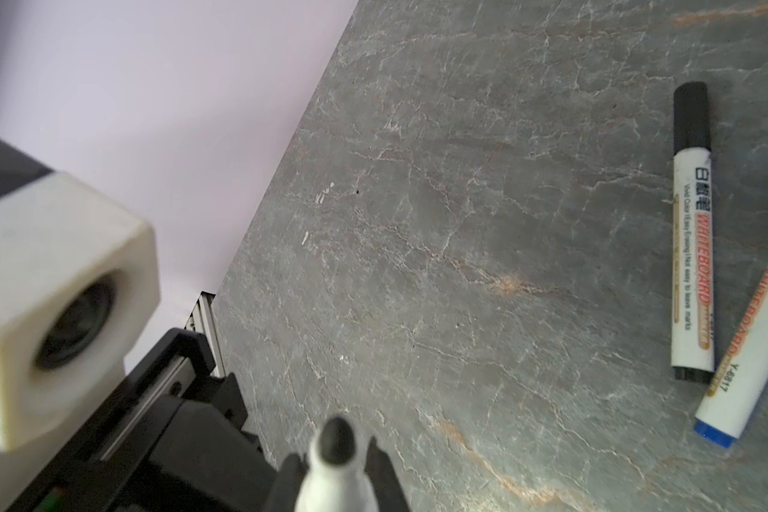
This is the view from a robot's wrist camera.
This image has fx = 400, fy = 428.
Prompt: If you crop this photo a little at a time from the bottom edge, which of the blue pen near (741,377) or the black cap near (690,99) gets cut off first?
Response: the blue pen

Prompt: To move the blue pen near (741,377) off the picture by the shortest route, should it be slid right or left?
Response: right

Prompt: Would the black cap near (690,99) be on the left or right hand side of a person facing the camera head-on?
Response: left

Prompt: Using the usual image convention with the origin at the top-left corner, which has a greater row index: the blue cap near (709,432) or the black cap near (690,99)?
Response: the blue cap

